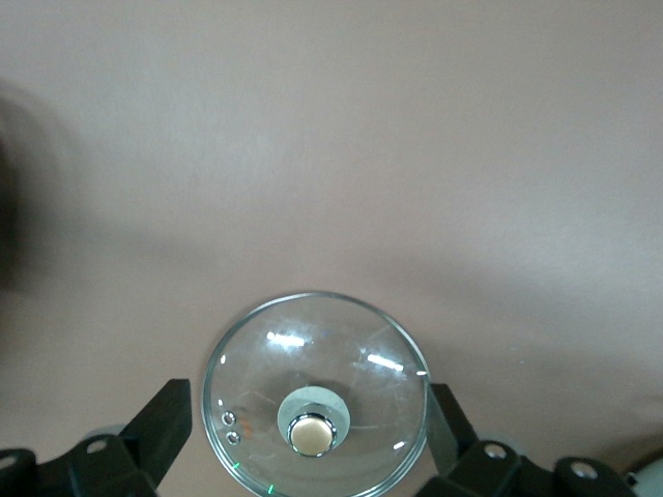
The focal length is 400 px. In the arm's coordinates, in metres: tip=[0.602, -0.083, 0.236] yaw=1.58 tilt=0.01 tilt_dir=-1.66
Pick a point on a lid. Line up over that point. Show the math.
Lid: pixel (316, 398)
Spot straight below the gripper: (326, 293)
Error right in the picture ≈ -0.010 m
Error up in the picture ≈ -0.094 m
Picture right, in the arm's axes = (cos(yaw), sin(yaw)) = (cos(1.58), sin(1.58)) = (-0.009, 1.000)
Picture up, in the arm's axes = (-sin(yaw), cos(yaw)) = (-1.000, -0.009)
Move = error right · picture right + error up · picture up = -0.010 · (-0.009, 1.000) + (-0.094) · (-1.000, -0.009) = (0.094, -0.009) m
Goal = tip + move = (0.602, -0.083) + (0.094, -0.009) = (0.696, -0.092) m
Distance to move = √(0.094² + (-0.009)²) = 0.094 m
Lined up before the move (within 0.02 m)? 0.094 ≥ 0.02, so no
